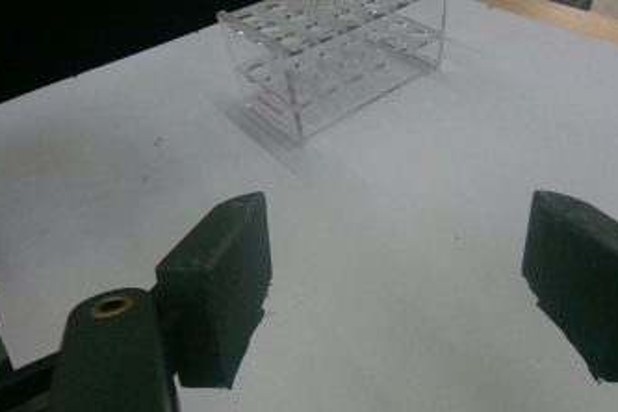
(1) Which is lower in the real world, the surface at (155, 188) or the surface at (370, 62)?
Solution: Of the surface at (155, 188) and the surface at (370, 62), the surface at (155, 188) is lower.
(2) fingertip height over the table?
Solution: The fingertips are 97 mm off the table.
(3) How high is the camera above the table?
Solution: The lens's height over the table is 188 mm.
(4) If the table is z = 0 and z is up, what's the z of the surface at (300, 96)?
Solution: Relative to the table, the height of the surface at (300, 96) is 35 mm.
